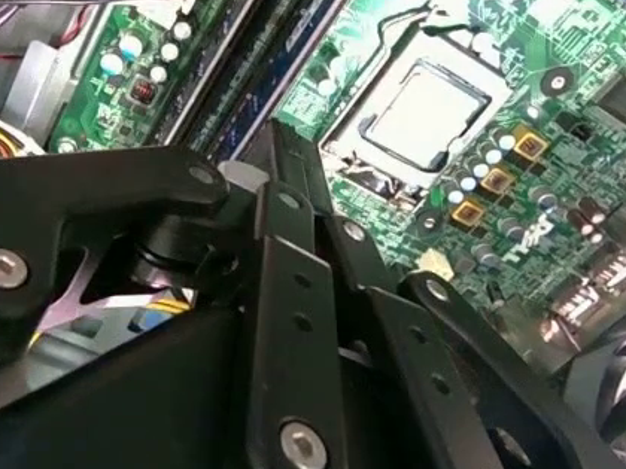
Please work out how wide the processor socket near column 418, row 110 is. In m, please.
0.058 metres
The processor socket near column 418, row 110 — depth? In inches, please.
8.7 inches
